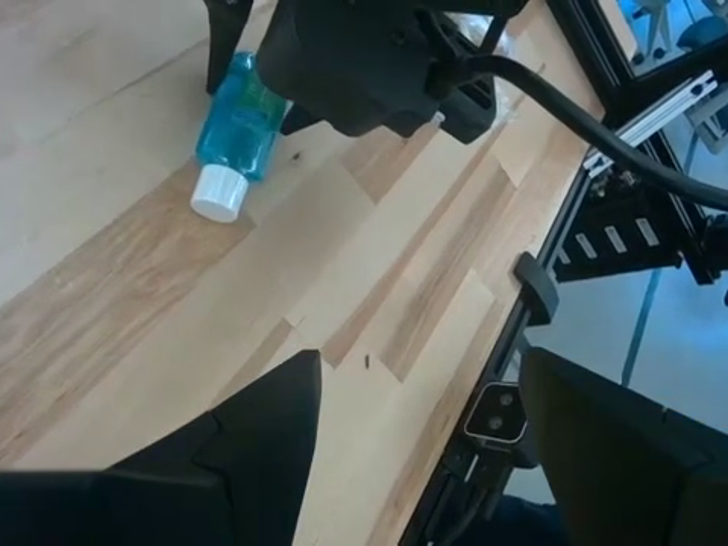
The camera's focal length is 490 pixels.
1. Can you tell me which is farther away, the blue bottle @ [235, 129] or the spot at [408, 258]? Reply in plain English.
My answer is the spot at [408, 258].
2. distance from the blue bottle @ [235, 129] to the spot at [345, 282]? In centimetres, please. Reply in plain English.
Roughly 10.4 centimetres in a straight line.
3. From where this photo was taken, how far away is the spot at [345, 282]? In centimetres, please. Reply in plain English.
The spot at [345, 282] sits about 29.4 centimetres away.
